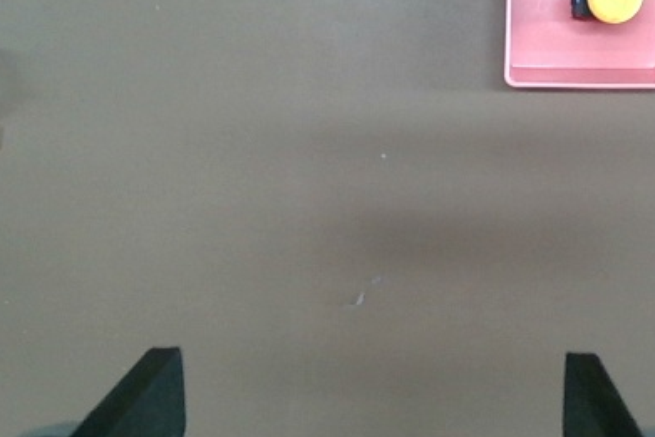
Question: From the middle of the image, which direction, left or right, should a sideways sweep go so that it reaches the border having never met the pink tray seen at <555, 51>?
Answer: left

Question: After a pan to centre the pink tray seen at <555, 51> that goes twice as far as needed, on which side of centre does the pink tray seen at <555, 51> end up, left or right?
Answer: left

